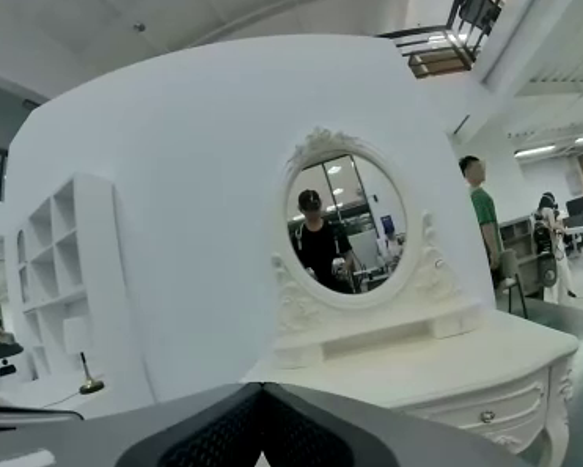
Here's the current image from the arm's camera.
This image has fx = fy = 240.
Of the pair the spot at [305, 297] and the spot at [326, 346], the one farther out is the spot at [305, 297].
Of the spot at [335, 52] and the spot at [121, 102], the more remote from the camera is the spot at [121, 102].
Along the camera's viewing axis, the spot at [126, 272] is 111.6 cm out.
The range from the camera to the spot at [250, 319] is 94.1 cm.
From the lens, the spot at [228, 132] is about 107.5 cm away.
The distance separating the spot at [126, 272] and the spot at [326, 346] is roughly 110.5 cm.
